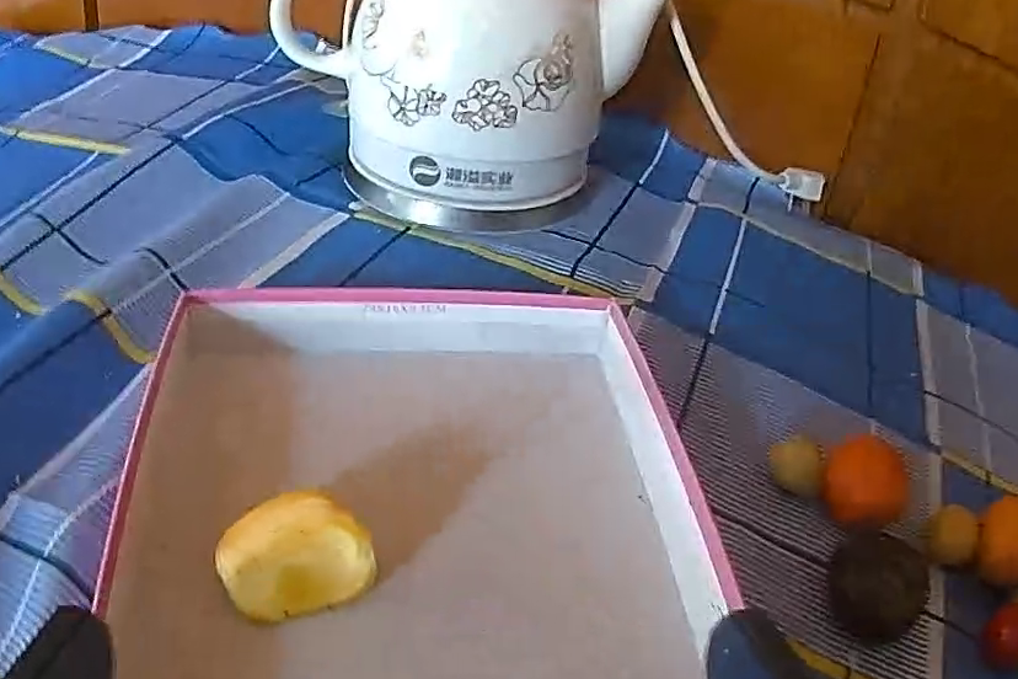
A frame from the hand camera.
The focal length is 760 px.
depth of the white ceramic electric kettle at (x=485, y=62)
A: 29 inches
B: 130 inches
C: 62 inches
D: 14 inches

D

The yellow peeled fruit at (x=293, y=556) is how far from the camera?
A: 3 inches
B: 9 inches
C: 14 inches
D: 5 inches

B

The yellow peeled fruit at (x=293, y=556): how wide?
A: 4 inches
B: 2 inches

B

